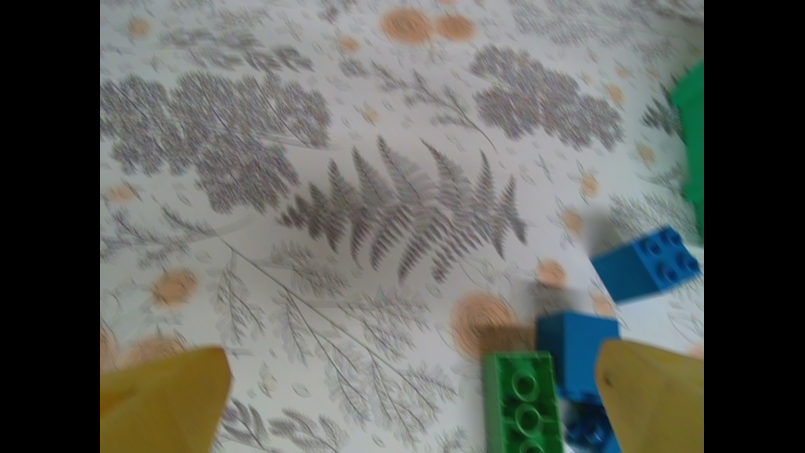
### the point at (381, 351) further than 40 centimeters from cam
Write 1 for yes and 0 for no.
0

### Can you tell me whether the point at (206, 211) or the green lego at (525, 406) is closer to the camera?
Going with the green lego at (525, 406).

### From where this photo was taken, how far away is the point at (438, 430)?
It's about 19.2 centimeters away.

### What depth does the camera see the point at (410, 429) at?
Estimated at 19.1 centimeters.

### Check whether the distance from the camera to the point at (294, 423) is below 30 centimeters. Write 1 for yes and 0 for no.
1

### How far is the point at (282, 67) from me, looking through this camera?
Somewhere near 26.3 centimeters.

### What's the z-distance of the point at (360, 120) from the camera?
Looks like 25.6 centimeters.

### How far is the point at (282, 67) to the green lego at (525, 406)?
About 26.6 centimeters.

